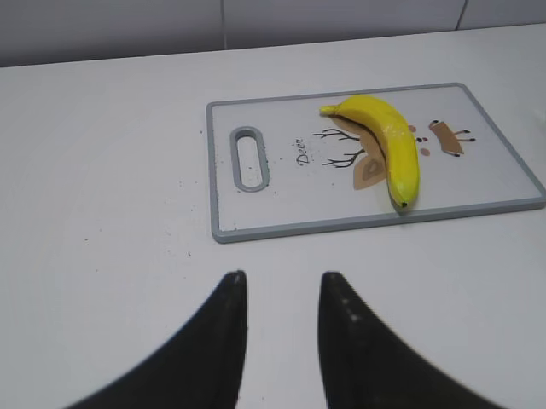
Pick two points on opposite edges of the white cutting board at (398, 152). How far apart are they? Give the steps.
True size ≈ 35.1 cm
Endpoints: (209, 173), (507, 141)
Size in pixels = √((507 - 209)² + (173 - 141)²) = 300 px
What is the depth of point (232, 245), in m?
0.407
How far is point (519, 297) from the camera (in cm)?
37.6
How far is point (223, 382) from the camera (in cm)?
7.9
